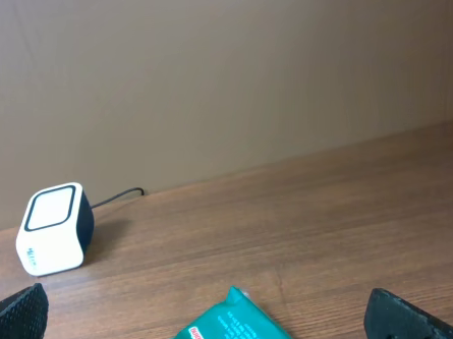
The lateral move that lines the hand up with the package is 2.1 centimeters to the right.
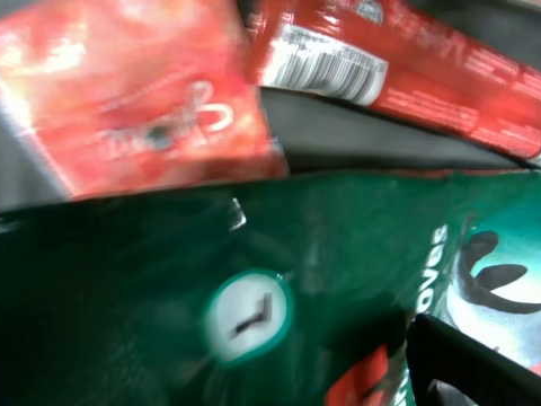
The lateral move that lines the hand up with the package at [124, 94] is 2.0 centimeters to the left.
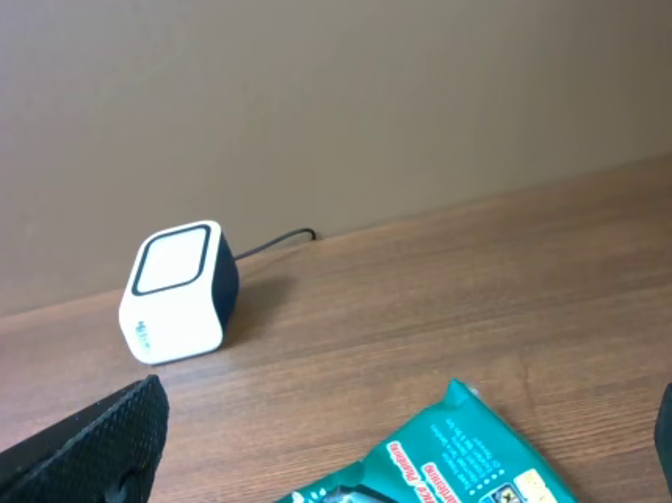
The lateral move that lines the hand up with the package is 2.1 centimeters to the right.
